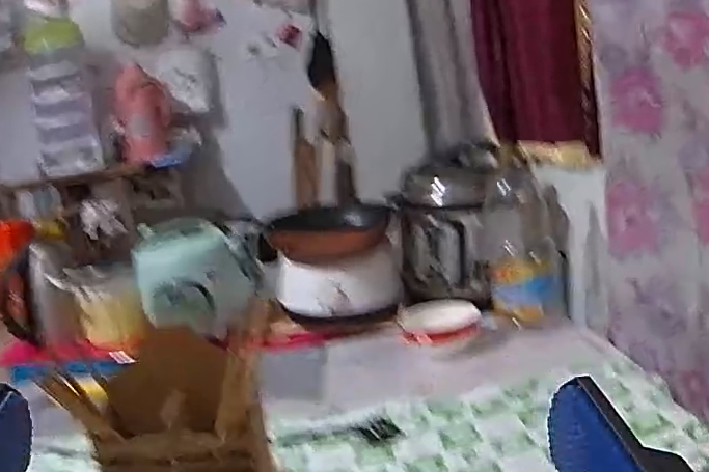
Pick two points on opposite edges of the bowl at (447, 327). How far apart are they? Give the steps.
True size ≈ 12.2 cm
Opposite edges: (399, 325), (481, 325)
Apparent size = 481 - 399 = 82 px
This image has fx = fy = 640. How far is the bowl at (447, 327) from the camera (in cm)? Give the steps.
Depth = focal length × true size / apparent size = 640 × 12.2 / 82 = 95.2 cm
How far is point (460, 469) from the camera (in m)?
0.566
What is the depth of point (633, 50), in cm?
66.4
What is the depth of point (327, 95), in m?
2.570
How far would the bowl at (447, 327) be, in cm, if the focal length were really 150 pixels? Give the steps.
Depth = focal length × true size / apparent size = 150 × 12.2 / 82 = 22.3 cm
